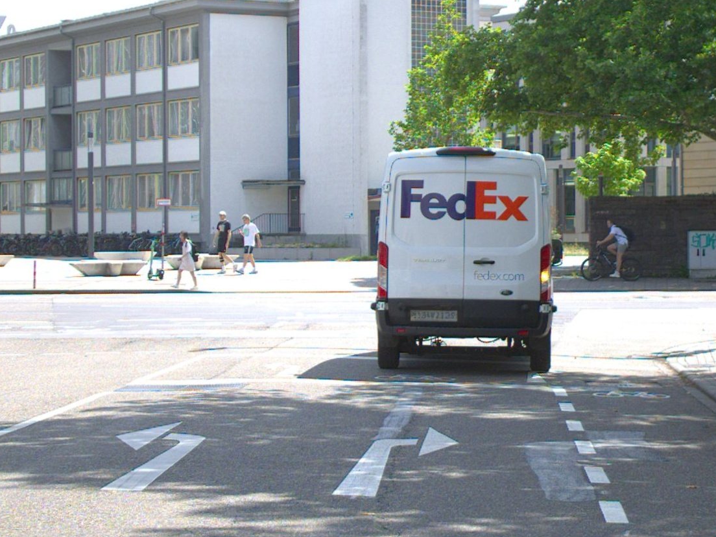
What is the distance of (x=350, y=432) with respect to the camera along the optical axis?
17.5 metres

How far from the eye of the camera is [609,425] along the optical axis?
18818 millimetres

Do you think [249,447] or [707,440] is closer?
[249,447]

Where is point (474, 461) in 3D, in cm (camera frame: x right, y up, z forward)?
(81, -133, 1543)

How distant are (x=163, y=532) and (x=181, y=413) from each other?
25.0ft

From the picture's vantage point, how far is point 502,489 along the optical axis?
13.8 metres

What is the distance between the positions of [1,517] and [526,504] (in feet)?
10.0

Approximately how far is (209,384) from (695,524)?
1143 centimetres

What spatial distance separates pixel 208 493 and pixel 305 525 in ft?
4.62

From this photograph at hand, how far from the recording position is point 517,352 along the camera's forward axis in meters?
25.5

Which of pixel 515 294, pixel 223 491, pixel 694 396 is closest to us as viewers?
pixel 223 491

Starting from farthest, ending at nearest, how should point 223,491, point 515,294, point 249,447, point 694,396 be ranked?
point 515,294 > point 694,396 > point 249,447 > point 223,491

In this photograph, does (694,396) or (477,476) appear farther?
(694,396)

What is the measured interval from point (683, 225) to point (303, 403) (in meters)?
44.4

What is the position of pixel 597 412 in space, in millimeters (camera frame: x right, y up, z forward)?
(2168, -1288, 20092)

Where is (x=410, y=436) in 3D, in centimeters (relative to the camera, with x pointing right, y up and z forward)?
(41, -130, 1736)

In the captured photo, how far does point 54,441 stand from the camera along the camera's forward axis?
16452 millimetres

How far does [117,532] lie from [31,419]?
719 cm

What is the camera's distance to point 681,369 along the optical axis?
88.7 feet

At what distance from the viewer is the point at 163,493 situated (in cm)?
1321

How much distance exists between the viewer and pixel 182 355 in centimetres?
2850

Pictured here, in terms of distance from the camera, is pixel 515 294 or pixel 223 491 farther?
pixel 515 294

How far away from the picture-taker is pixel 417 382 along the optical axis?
919 inches
